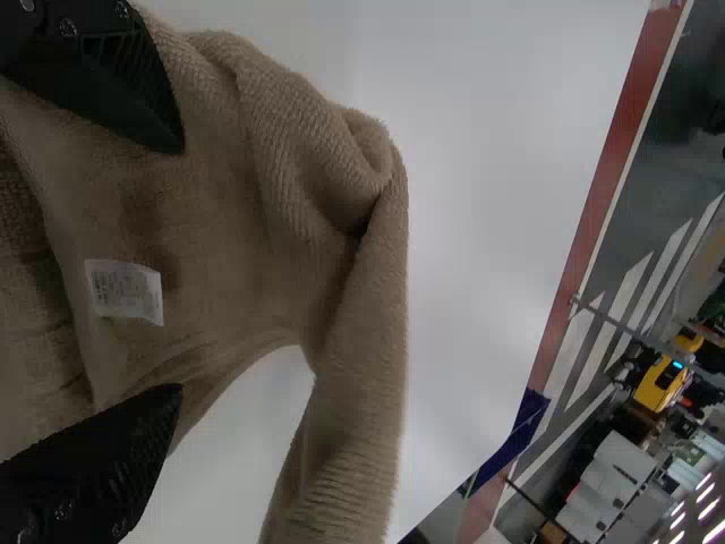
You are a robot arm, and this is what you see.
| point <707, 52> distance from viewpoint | 2.81 m |
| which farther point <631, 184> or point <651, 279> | Point <651, 279> |
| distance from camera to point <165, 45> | 0.17 m |
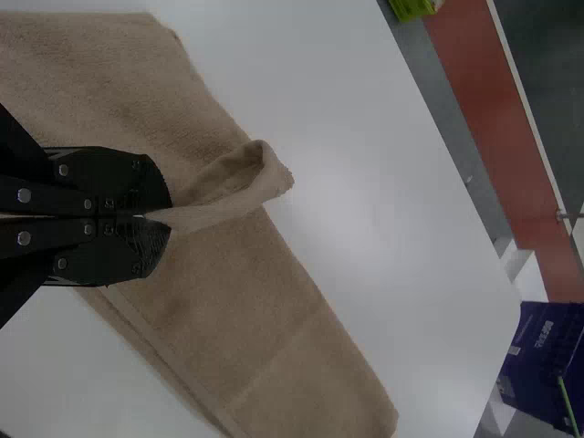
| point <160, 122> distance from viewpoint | 0.30 m |
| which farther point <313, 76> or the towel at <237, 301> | Point <313, 76> |
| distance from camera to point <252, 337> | 0.35 m |
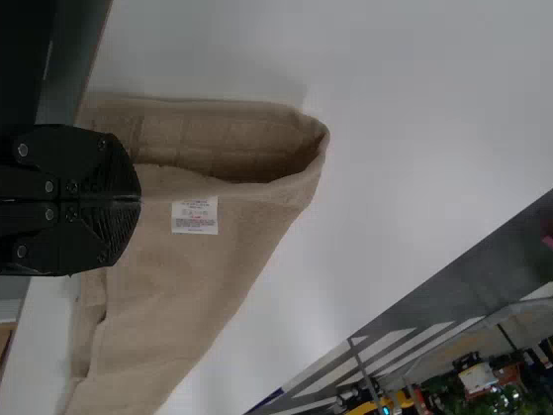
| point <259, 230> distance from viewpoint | 0.37 m |
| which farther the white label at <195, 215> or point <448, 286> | Point <448, 286> |
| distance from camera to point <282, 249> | 0.43 m |
